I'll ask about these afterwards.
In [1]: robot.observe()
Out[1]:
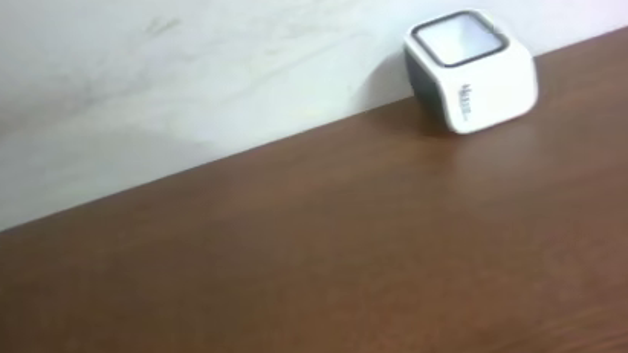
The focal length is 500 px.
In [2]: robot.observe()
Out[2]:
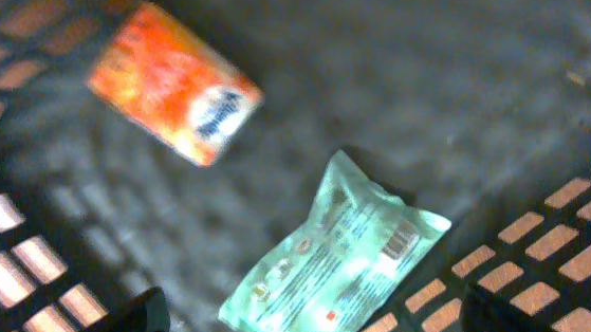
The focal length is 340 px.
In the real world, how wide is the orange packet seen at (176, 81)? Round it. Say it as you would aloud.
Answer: Three inches.
